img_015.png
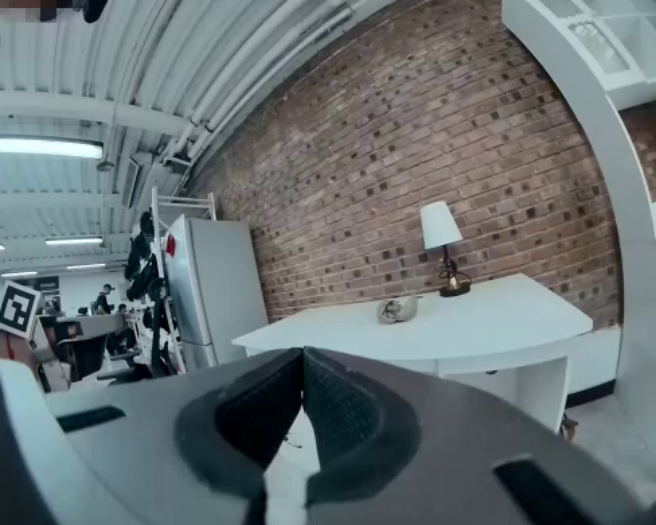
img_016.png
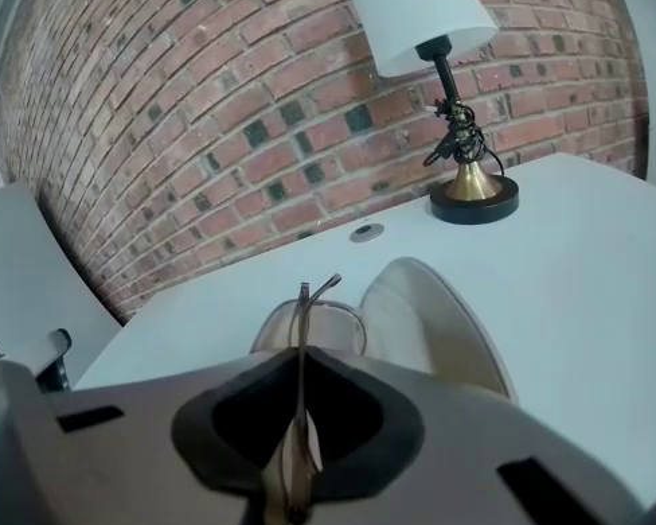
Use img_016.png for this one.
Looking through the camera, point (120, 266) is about 0.52 m away.
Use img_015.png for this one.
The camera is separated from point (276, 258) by 1.48 m.
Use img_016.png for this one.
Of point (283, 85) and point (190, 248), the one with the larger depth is point (190, 248).
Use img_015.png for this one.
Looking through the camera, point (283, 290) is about 1.46 m away.
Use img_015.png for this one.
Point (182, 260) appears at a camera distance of 1.09 m.
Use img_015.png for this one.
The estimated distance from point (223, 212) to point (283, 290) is 1.05 m.
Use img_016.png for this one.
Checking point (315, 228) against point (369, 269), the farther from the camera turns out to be point (315, 228).
